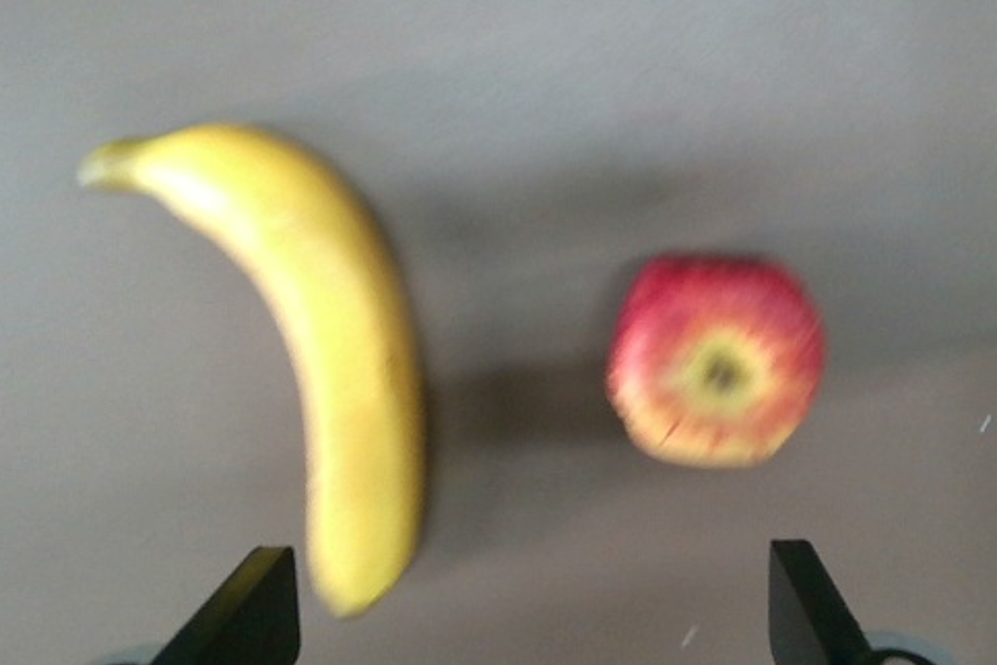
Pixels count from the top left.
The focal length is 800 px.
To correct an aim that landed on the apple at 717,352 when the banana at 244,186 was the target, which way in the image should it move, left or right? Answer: left
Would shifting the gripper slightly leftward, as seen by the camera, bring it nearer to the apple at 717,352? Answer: no
